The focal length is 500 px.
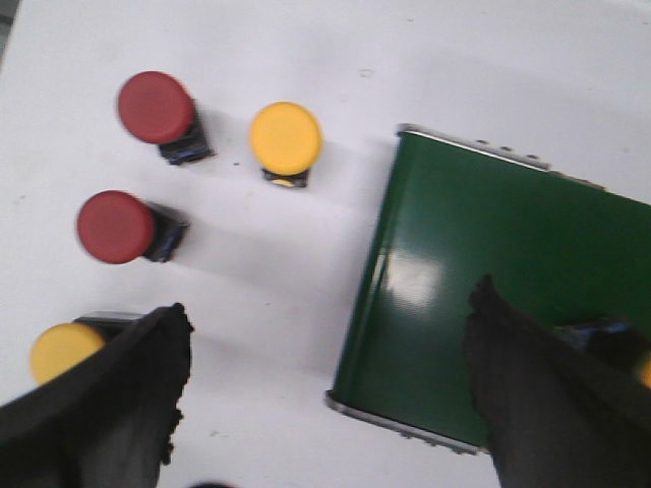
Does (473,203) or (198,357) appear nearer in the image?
(473,203)

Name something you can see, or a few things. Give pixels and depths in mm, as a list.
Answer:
- white table (306, 295): 331 mm
- green conveyor belt (478, 264): 267 mm

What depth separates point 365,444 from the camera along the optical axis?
12.93 inches

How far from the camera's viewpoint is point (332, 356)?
33.0cm

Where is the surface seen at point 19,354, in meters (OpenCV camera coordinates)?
(-0.198, 0.086, 0.324)

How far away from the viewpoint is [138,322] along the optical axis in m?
0.11

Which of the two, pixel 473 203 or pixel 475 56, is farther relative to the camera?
pixel 475 56

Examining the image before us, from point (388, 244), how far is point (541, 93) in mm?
170

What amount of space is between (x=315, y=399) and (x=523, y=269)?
6.16 inches

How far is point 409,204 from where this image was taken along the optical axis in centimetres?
26.7

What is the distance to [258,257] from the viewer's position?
33.1 cm

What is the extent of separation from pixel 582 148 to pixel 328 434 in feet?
0.84

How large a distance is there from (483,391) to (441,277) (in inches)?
6.10

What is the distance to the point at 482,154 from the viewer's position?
26.8 centimetres

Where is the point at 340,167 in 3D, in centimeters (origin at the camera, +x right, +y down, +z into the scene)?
(0.9, -3.7, 33.7)

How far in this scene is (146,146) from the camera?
333 millimetres

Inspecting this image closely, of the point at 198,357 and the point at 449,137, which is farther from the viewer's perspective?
the point at 198,357

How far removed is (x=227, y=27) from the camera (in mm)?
339
